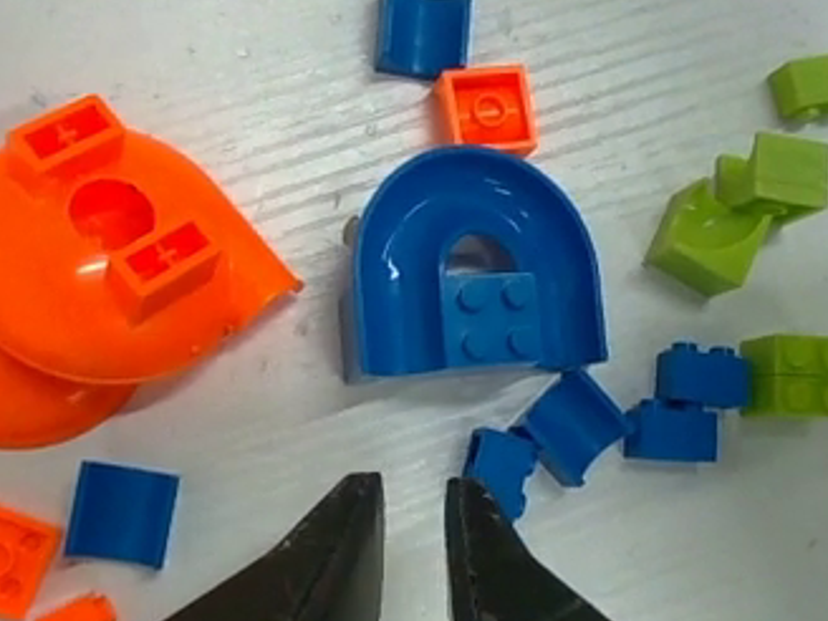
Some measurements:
If this photo were printed on thin paper and held up to a light, would the tiny blue brick located at (119, 521) look to the left or right of the lime green brick located at (809, 87) when seen from the back?
A. left
B. right
B

Moving the tiny blue brick located at (119, 521) which way, right or left, would make it less off-centre in the picture?
A. left
B. right
B

Panning which way, left or right, would be sensible if you want the lime green brick located at (809, 87) centred in the shot?
A. left
B. right
B

